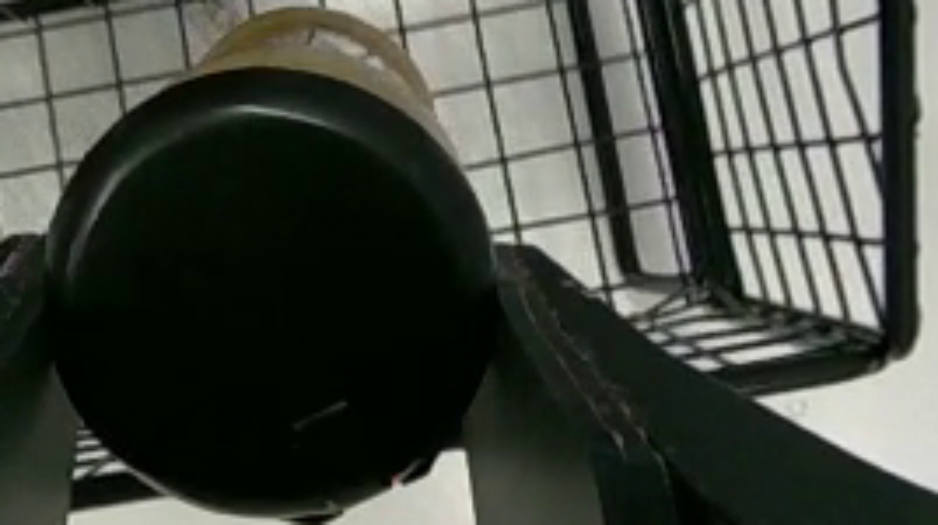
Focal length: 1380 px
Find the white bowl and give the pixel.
I can't answer that: there isn't a white bowl in the photo.
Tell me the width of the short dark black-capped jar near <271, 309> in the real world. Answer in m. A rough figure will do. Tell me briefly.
Best guess: 0.04 m.
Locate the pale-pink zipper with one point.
I don't see the pale-pink zipper anywhere in the frame.
